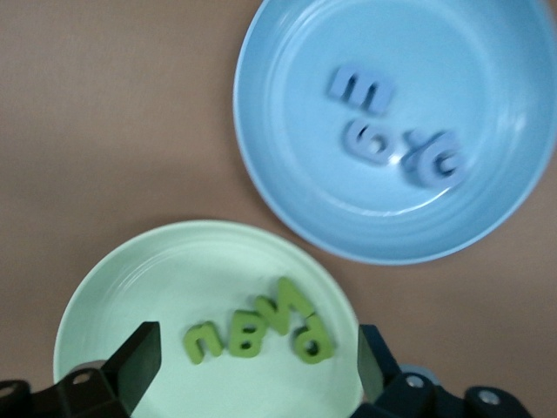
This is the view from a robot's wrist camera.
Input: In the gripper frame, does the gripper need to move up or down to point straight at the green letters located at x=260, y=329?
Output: down
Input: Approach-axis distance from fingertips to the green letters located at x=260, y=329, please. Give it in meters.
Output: 0.061
